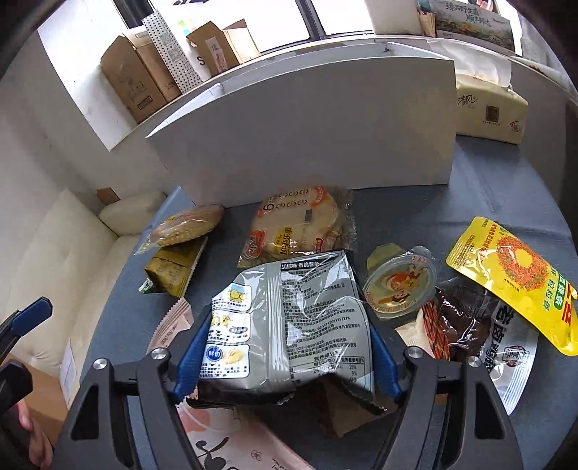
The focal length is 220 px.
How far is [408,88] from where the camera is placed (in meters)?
0.107

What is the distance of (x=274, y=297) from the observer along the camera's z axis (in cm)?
10.6

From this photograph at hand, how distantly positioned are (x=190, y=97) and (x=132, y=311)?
0.465 m

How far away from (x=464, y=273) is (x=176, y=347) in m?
0.156

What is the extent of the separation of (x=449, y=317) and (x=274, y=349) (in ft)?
0.321

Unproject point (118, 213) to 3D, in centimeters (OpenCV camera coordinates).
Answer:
(-78.4, -17.4, 82.3)

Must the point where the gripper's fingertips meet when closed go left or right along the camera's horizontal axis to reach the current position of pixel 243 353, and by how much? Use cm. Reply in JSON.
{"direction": "left", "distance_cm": 1.8}

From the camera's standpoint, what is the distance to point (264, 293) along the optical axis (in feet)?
0.355

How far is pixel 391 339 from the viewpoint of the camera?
7.7 cm

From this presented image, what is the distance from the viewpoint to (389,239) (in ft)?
0.518

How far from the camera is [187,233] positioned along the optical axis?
0.606 ft

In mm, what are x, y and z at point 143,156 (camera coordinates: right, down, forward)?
(-480, -318, 594)

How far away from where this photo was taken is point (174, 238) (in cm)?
18.2

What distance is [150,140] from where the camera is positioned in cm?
17.8

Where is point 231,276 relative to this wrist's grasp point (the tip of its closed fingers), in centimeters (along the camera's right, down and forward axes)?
(-4.8, -1.4, 6.0)

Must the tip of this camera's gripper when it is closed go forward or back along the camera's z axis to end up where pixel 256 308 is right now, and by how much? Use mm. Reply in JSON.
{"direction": "back", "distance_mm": 27}

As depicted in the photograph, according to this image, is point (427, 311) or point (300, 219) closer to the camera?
point (427, 311)

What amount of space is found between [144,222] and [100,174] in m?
0.393

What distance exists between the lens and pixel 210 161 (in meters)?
0.197

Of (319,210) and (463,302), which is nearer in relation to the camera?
(463,302)

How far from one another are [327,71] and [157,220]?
311 millimetres

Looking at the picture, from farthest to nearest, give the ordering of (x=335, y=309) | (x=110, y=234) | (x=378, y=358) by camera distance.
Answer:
1. (x=110, y=234)
2. (x=335, y=309)
3. (x=378, y=358)

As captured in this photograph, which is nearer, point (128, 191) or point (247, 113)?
point (247, 113)

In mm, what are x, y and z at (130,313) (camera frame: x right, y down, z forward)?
(-183, 75, 210)

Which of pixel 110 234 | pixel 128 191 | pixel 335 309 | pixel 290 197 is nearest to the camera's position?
pixel 335 309

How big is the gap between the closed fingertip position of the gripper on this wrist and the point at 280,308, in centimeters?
3.0

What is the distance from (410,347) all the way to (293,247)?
11.0 cm
